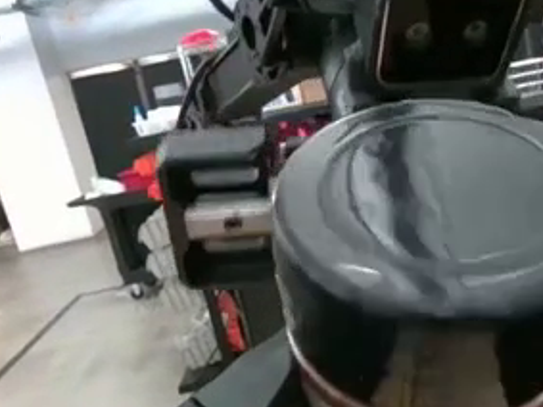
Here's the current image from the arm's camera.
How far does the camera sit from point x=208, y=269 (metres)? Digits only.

0.21

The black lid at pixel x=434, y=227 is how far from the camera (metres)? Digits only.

0.07

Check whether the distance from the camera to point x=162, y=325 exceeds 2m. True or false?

true

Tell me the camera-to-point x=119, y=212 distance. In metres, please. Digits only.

4.14

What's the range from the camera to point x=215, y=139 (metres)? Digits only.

0.20

